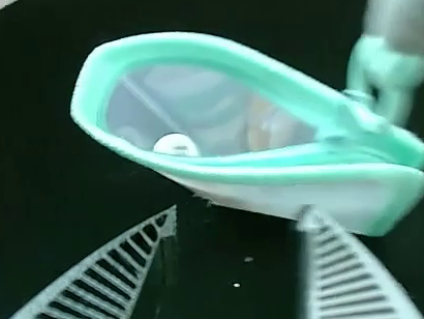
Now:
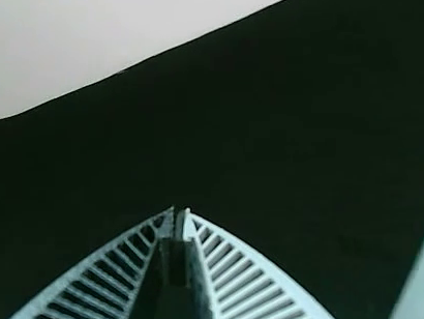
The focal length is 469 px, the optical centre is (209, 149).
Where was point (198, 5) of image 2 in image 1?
out of view
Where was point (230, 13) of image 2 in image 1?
out of view
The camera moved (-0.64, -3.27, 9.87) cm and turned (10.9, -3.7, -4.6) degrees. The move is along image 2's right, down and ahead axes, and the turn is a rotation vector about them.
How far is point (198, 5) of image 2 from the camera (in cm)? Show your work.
In image 1: out of view, so can't triangulate
Estimated depth ~ 39.7 cm
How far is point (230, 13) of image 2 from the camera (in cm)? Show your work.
In image 1: out of view, so can't triangulate
Estimated depth ~ 38.7 cm
